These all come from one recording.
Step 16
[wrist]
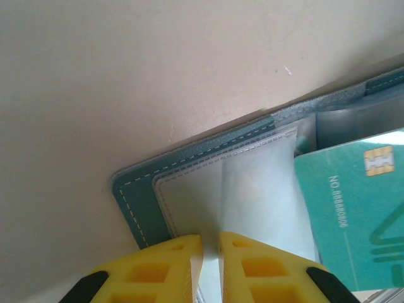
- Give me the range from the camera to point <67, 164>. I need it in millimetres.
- Roughly 67 millimetres
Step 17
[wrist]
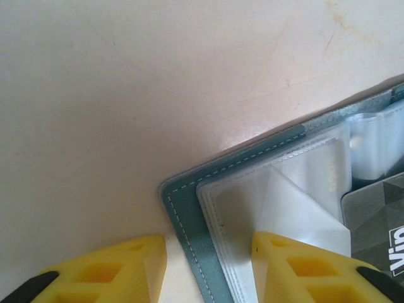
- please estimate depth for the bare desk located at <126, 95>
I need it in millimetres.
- Roughly 70 millimetres
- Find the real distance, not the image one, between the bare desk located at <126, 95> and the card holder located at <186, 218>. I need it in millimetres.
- Roughly 47 millimetres
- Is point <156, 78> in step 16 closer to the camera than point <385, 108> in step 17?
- Yes
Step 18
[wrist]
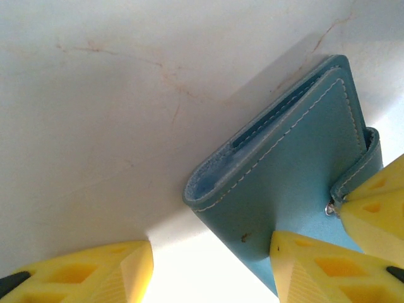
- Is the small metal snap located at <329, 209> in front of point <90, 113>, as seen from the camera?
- No
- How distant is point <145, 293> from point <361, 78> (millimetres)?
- Roughly 130 millimetres
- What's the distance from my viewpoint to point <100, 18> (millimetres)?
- Roughly 61 millimetres
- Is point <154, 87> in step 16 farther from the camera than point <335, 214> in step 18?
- No
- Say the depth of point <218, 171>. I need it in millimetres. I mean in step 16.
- Roughly 83 millimetres
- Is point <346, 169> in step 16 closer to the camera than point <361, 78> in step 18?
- Yes
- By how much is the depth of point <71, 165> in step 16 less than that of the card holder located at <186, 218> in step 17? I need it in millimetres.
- 21 millimetres
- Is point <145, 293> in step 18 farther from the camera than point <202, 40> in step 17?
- Yes
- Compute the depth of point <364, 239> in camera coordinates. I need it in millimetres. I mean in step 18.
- Roughly 88 millimetres
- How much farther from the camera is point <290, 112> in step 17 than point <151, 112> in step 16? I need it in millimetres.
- 20 millimetres
